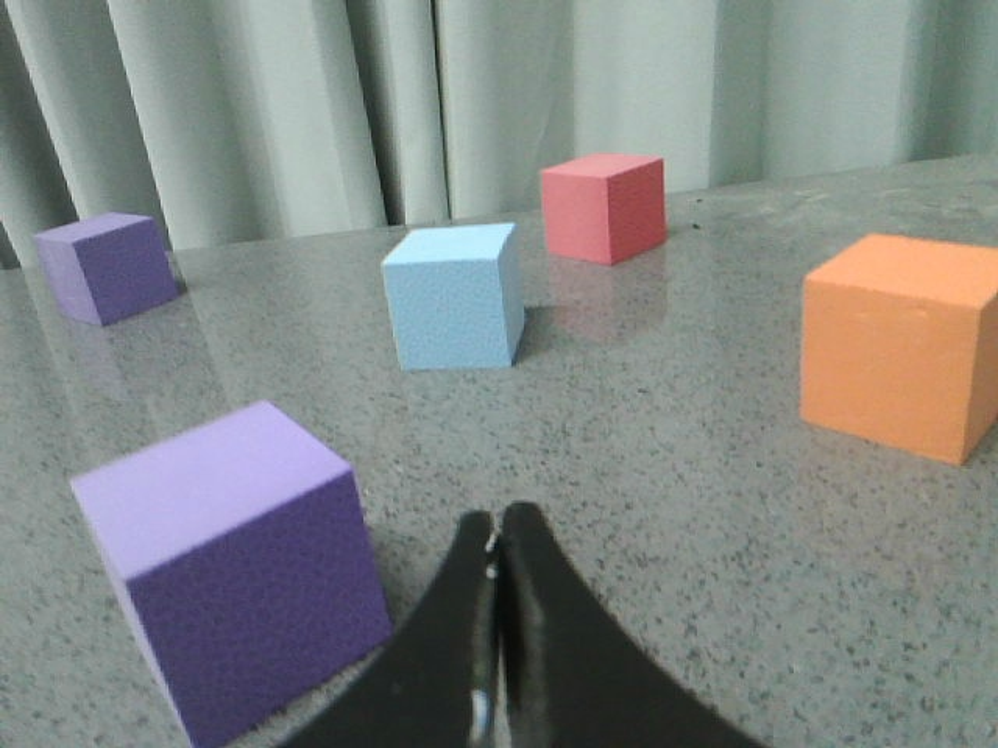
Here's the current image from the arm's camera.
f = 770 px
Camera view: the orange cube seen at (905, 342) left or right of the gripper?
Right.
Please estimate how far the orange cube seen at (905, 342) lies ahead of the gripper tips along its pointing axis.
15.9 cm.
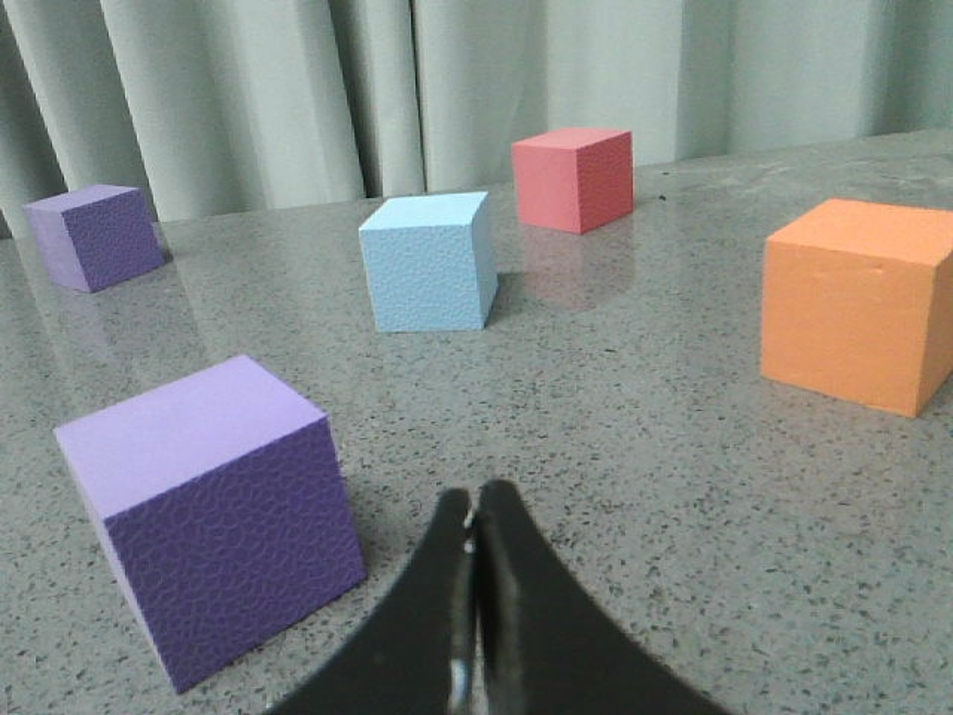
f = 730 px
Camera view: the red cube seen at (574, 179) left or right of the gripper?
Right.
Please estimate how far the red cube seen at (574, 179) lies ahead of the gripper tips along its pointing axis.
40.8 cm.
